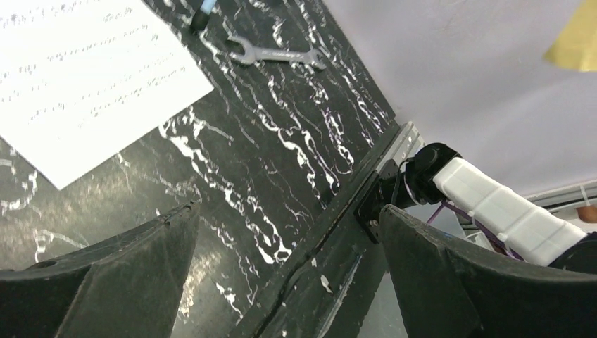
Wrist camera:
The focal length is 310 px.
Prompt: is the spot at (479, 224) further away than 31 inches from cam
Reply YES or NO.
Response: NO

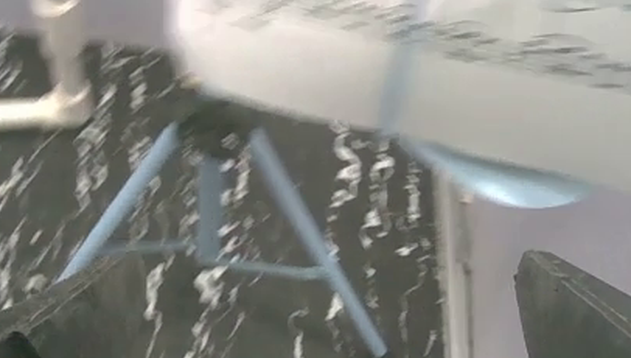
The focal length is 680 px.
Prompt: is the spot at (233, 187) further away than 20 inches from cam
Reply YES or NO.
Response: YES

